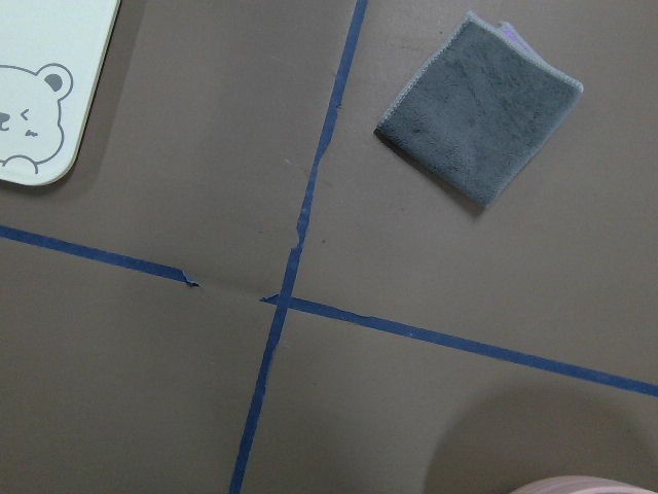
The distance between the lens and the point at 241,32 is 42.5 centimeters.
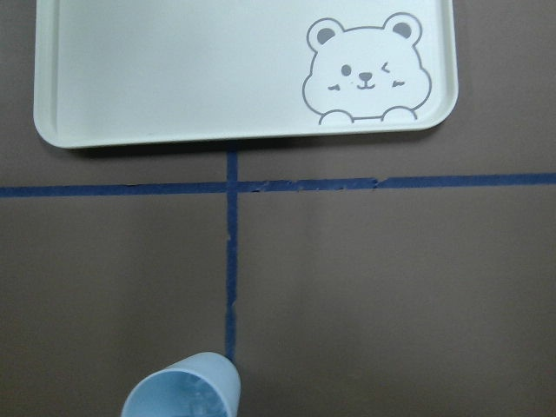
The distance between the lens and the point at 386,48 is 36.0 centimeters.
